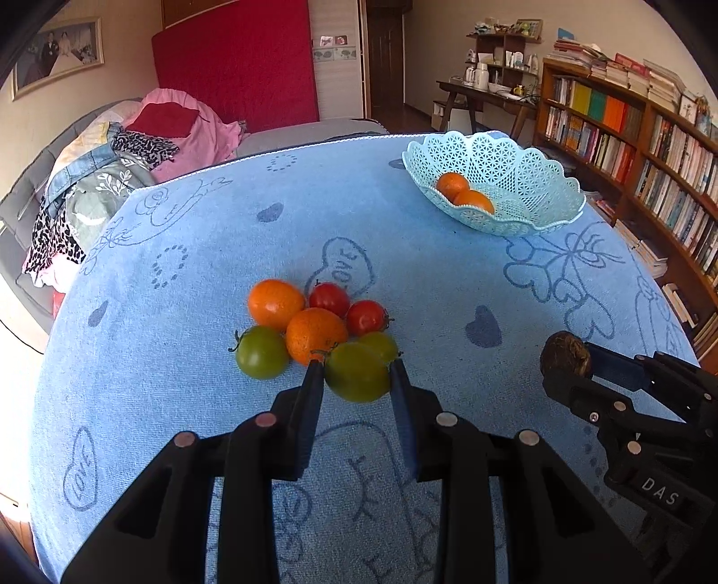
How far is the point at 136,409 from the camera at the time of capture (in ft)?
0.490

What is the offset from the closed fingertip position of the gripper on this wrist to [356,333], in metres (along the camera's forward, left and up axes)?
(0.054, -0.001, 0.010)

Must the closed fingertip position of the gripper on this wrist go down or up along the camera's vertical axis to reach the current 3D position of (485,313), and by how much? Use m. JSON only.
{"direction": "up", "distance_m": 0.022}

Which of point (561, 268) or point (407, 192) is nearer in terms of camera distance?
point (561, 268)

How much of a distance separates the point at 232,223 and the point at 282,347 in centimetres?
19.4

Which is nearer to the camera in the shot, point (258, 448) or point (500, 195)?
point (258, 448)

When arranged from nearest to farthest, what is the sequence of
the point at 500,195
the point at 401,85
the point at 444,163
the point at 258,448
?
the point at 258,448
the point at 500,195
the point at 444,163
the point at 401,85

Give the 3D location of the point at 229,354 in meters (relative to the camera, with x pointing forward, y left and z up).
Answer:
(0.187, 0.094, -0.042)

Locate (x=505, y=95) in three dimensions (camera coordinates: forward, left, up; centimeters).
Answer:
(125.6, -98.6, 133.1)

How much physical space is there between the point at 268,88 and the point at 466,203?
9.853ft

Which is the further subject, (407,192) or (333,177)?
(333,177)

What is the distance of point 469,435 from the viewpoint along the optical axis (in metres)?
0.070

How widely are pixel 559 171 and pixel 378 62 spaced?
5.137 m

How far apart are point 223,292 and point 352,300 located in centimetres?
11.4

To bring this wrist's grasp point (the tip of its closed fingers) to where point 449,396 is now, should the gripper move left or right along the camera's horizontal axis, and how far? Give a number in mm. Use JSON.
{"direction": "right", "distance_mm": 61}

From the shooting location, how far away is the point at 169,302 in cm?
21.7

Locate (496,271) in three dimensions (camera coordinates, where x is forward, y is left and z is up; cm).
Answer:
(23.2, -12.9, 2.4)

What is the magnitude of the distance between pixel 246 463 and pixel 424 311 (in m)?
0.174

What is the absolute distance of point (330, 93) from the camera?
255.9cm

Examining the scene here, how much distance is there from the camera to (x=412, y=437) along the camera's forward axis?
2.96 inches

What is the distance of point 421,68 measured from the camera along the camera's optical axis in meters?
3.121

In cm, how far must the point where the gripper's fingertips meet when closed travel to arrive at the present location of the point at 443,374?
7.6

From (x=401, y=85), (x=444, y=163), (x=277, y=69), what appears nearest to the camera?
(x=444, y=163)

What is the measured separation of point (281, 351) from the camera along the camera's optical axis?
16.7 centimetres

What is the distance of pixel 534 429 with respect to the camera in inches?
5.60

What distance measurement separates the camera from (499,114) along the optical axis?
1906 millimetres

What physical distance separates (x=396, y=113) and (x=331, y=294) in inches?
181.89
